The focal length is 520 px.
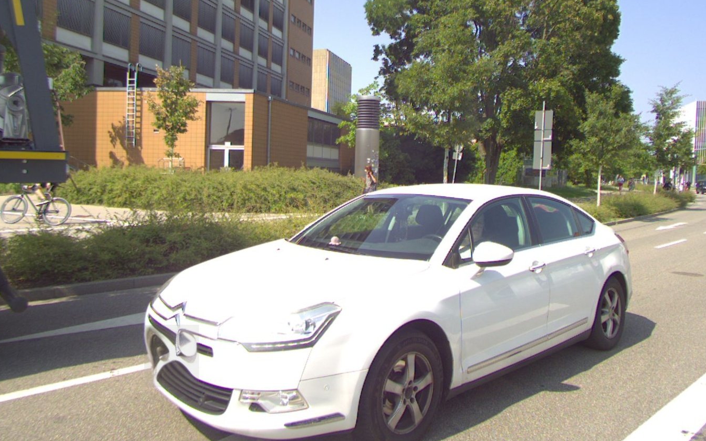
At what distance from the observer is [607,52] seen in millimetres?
30932

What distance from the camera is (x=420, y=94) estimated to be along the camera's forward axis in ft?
43.2

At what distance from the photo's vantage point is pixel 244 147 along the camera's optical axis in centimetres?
2479

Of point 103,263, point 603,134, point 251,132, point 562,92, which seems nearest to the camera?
point 103,263

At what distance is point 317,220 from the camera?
4.59 metres

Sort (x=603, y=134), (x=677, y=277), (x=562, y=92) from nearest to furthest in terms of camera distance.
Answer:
(x=677, y=277), (x=603, y=134), (x=562, y=92)

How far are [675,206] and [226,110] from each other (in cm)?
2489

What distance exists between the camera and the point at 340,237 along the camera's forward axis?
12.9 ft

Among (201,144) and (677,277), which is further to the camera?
(201,144)

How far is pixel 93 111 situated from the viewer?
2618 cm

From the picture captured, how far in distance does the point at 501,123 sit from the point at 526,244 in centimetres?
3015

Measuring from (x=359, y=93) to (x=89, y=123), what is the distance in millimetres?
14290

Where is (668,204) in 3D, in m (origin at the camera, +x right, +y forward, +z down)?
(15.94, 27.74, -0.84)

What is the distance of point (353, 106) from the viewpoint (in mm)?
24218

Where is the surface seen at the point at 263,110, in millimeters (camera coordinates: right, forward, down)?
(-4480, 25569, -5296)

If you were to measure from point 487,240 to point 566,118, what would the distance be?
33492 mm

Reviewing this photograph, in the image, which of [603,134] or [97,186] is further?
[603,134]

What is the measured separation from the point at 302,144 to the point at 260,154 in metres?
4.91

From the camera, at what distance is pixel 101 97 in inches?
1024

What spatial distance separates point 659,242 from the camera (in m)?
13.8

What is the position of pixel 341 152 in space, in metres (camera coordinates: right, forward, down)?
(-0.83, 36.13, -4.56)

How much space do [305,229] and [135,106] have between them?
2427 centimetres

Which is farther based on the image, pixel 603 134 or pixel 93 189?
pixel 603 134
